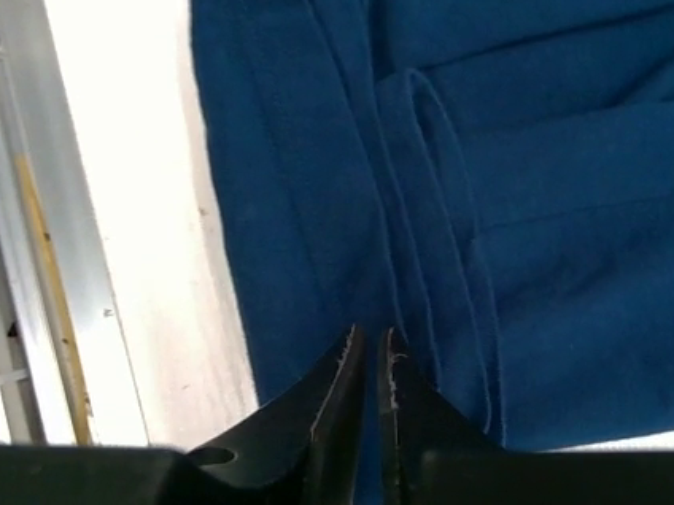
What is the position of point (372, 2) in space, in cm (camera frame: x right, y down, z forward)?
(1.1, -7.6, 19.2)

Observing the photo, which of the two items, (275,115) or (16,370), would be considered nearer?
(275,115)

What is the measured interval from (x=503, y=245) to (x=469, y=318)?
0.027 metres

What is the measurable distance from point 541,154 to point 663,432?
0.091 metres

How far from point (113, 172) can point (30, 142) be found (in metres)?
0.048

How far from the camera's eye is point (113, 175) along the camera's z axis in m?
0.216

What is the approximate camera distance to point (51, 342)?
23.2 centimetres

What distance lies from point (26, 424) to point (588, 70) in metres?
0.223

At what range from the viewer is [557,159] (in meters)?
0.184

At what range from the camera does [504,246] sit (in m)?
0.184

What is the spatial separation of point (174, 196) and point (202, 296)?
3.5 cm

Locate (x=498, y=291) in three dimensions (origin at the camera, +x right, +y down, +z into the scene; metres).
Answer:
(0.048, 0.012, 0.183)

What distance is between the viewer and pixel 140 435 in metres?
0.217

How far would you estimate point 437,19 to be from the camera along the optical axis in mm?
189

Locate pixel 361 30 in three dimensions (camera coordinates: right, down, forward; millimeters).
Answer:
(7, -60, 171)

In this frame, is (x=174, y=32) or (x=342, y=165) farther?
(x=174, y=32)

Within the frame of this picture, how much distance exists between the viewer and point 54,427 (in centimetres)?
22.8

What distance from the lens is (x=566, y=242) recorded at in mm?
182

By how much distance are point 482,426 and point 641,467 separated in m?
0.057

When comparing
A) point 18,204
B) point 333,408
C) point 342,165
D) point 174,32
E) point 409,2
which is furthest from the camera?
point 18,204

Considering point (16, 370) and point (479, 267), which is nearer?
point (479, 267)

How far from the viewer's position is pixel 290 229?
0.174 m

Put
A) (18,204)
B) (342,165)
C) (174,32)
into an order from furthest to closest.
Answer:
(18,204), (174,32), (342,165)
